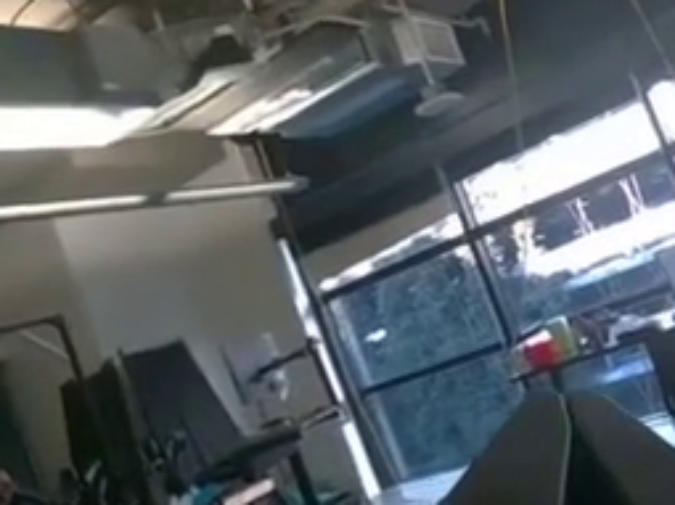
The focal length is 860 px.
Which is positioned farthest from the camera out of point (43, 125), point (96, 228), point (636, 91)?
point (96, 228)

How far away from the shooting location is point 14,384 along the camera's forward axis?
4574 millimetres

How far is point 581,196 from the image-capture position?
4.629 m

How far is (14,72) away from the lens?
3.787 meters

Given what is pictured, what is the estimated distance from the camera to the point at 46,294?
4910 millimetres

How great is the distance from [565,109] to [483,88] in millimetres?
519

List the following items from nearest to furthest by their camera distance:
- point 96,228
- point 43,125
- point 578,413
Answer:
point 578,413 → point 43,125 → point 96,228

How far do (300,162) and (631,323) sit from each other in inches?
94.65

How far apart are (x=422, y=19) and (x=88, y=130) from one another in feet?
6.227

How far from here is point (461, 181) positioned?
199.38 inches

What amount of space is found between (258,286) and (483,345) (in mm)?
1515

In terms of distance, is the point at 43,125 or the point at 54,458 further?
the point at 54,458

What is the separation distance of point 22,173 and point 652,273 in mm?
3310

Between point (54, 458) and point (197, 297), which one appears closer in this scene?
point (54, 458)

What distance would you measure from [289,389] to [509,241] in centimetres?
149.8

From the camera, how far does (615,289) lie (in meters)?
4.520

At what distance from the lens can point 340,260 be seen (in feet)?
18.329

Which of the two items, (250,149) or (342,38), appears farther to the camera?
(250,149)

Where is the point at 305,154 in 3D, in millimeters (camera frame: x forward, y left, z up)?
(5687, 181, 632)

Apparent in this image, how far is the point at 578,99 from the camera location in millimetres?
4647

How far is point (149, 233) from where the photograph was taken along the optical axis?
5339 mm

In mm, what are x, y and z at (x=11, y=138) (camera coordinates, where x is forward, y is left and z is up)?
(4025, 1376, 491)

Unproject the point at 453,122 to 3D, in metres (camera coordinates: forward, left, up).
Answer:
(5.084, -0.701, 0.772)
